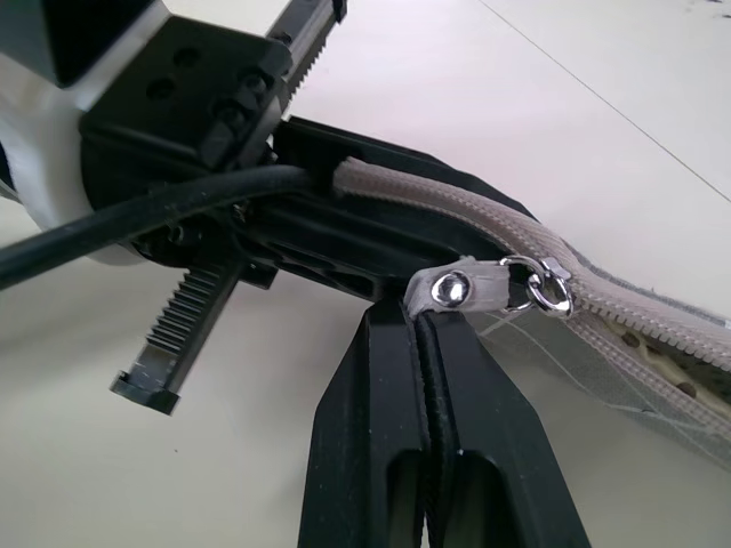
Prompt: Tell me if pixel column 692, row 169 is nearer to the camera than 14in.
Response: yes

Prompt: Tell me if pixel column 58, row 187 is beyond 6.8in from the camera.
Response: no

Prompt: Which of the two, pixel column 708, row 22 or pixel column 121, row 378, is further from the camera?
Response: It's pixel column 708, row 22.

